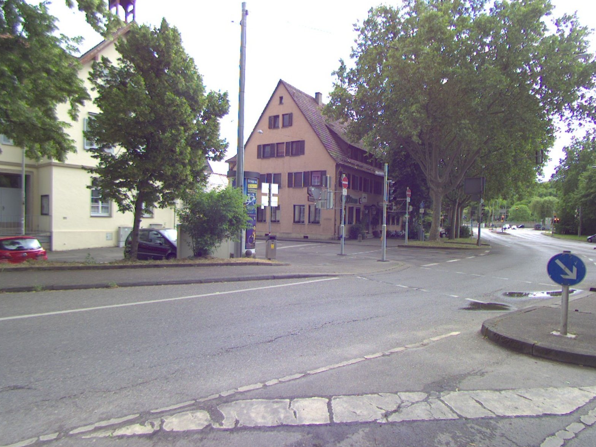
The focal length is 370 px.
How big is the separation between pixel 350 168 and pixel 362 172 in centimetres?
280

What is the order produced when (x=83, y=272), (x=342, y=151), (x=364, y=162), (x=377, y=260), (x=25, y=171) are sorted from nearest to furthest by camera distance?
1. (x=83, y=272)
2. (x=377, y=260)
3. (x=25, y=171)
4. (x=342, y=151)
5. (x=364, y=162)

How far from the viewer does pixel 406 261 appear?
1513cm

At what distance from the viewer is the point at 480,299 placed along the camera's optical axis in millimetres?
7988

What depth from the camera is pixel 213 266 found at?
10453 mm

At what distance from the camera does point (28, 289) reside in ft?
23.9

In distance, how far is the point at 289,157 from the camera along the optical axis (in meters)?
34.8

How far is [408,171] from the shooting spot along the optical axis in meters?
36.0

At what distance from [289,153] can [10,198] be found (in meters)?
21.2

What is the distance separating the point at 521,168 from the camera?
116 feet

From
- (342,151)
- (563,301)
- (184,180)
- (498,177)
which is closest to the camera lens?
(563,301)

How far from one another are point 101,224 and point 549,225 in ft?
268

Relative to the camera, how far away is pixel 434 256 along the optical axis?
727 inches

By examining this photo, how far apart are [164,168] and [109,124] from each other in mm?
1859

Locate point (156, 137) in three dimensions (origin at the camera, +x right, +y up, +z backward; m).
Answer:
(-3.96, 2.30, -10.42)

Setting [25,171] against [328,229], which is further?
[328,229]

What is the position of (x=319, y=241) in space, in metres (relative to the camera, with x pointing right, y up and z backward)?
(1.61, -1.28, -27.47)

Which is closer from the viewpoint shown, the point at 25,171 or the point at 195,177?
the point at 195,177

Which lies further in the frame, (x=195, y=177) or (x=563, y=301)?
(x=195, y=177)

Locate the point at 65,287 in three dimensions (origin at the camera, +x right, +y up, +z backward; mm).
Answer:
(-4717, -1249, -7537)

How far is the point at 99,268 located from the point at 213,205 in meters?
3.80

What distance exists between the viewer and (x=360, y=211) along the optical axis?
3751 cm

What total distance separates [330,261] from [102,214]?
590 inches
